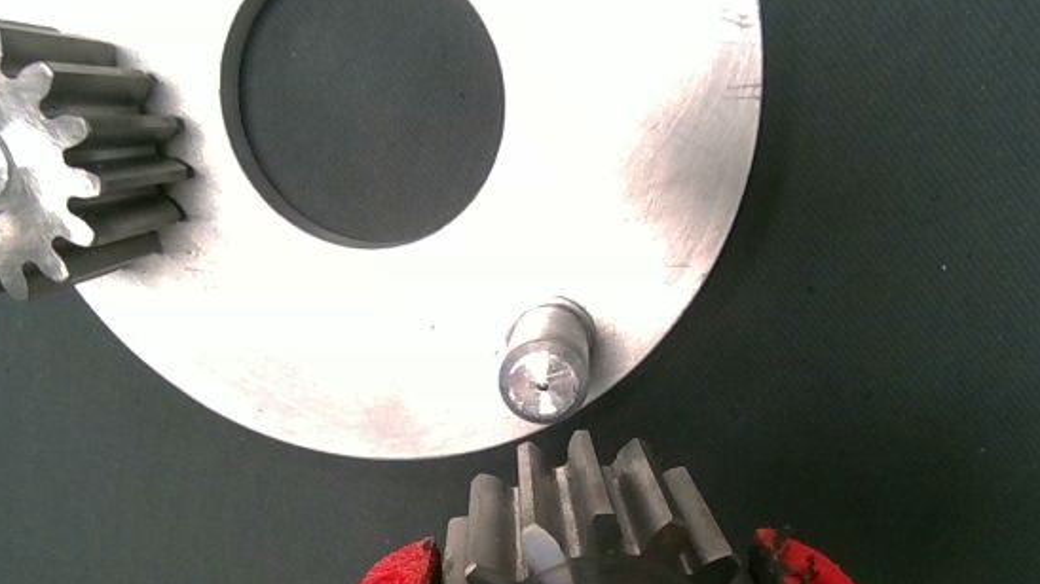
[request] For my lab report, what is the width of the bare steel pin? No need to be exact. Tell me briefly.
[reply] Best guess: 14 millimeters.
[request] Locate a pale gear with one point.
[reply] (33,162)
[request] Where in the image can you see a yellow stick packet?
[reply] I can't find the yellow stick packet in this picture.
